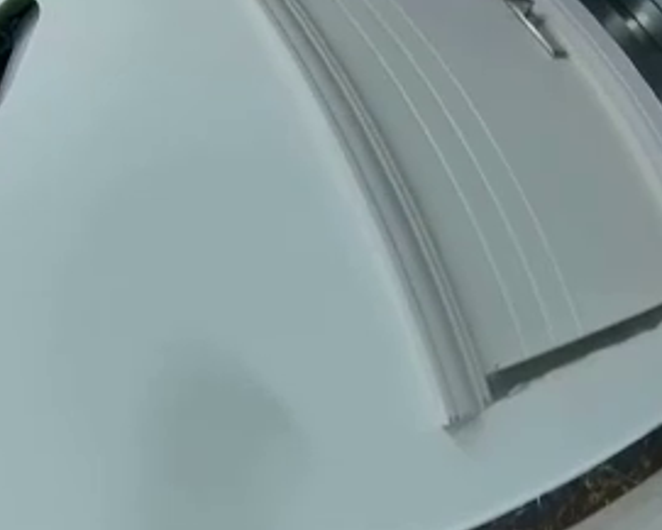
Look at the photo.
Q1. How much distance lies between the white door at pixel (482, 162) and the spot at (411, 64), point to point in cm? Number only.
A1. 32.5

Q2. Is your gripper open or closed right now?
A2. I can't tell from this view.

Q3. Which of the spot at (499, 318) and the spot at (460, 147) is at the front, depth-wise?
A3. spot at (499, 318)

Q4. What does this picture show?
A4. It shows a tilted, wide-angle view of a pale wall beside a white door with a metal handle.

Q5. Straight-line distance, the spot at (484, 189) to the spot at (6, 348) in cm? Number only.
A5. 105.8

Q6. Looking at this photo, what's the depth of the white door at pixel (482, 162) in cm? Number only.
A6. 87.6

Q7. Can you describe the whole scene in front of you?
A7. I see a large, plain pale wall on the left, with a white door and its moulded frame to the right. The door has thin curved-looking lines running along it and a metal handle near the top. A dark, marbled strip runs along the bottom right, and the view looks tilted and bent by the lens.

